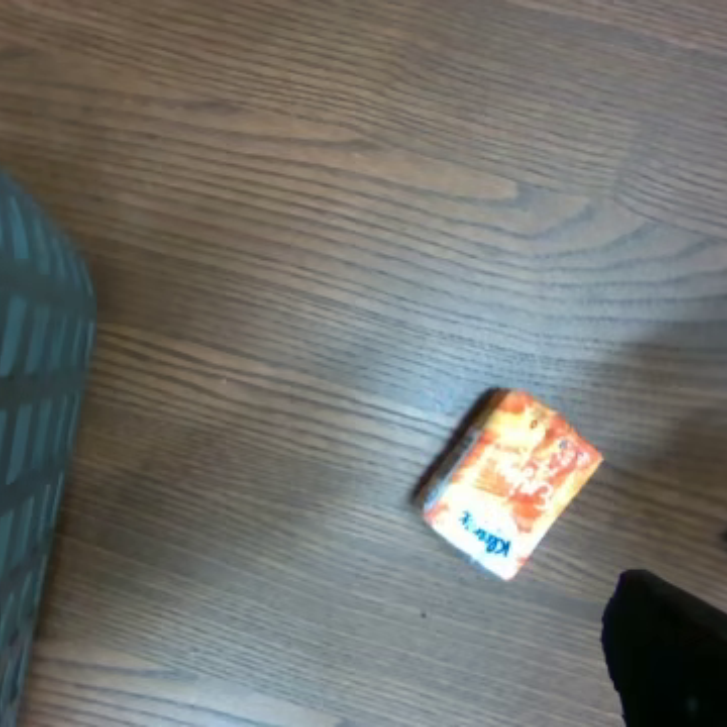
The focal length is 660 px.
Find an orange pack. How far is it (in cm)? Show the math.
Pixel: (522, 463)
Opposite edges: (456, 547), (556, 415)
Span in pixels = √((556 − 456)² + (547 − 415)²) = 166 px
Real span ≈ 7.7 cm
Depth = focal length × real span / span in pixels = 660 × 7.7 / 166 = 30.6 cm
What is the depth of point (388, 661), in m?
0.33
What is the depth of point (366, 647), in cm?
33.1
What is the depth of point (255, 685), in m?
0.33
